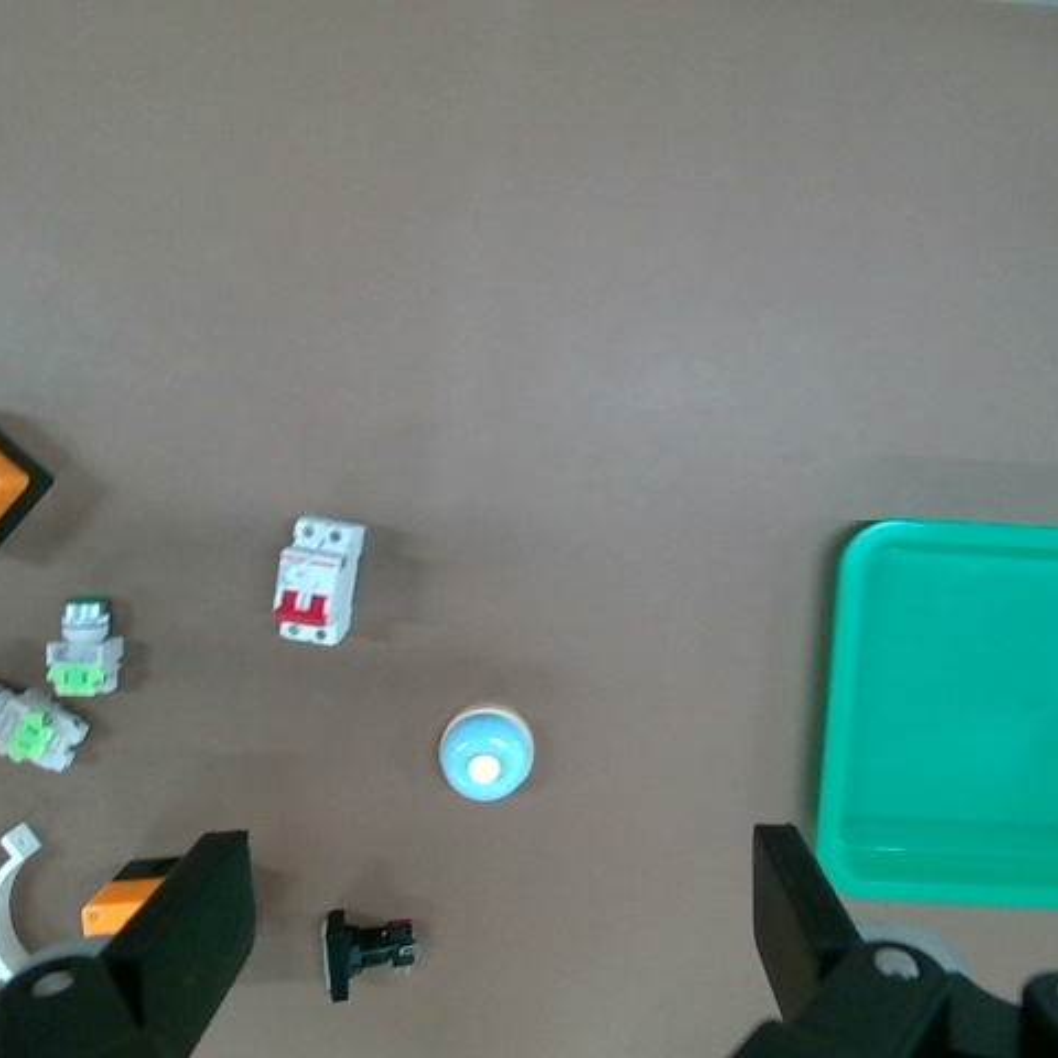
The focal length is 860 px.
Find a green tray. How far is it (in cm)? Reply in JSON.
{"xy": [1041, 743], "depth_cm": 60.6}
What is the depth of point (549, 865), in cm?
60.9
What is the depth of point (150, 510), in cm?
58.2
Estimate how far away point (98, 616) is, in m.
0.567
